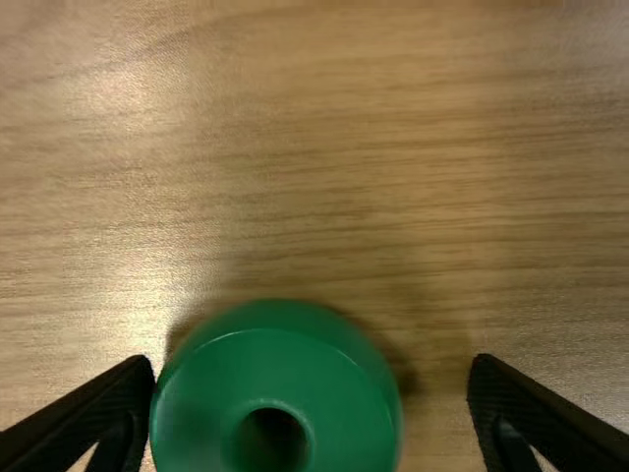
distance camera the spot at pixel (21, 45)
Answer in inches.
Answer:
Around 3.7 in
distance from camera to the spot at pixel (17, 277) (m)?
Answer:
Around 0.101 m
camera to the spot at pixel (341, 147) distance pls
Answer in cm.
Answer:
Around 9.2 cm
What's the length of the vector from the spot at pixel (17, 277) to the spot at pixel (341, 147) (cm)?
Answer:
Around 9.3 cm
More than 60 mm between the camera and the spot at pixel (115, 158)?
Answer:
Yes
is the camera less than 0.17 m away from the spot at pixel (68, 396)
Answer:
Yes
